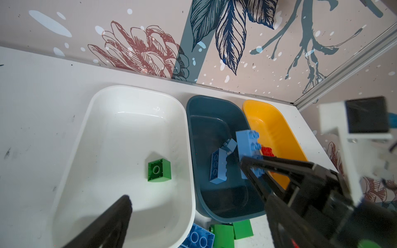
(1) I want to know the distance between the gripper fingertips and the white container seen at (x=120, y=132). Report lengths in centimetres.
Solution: 24.1 cm.
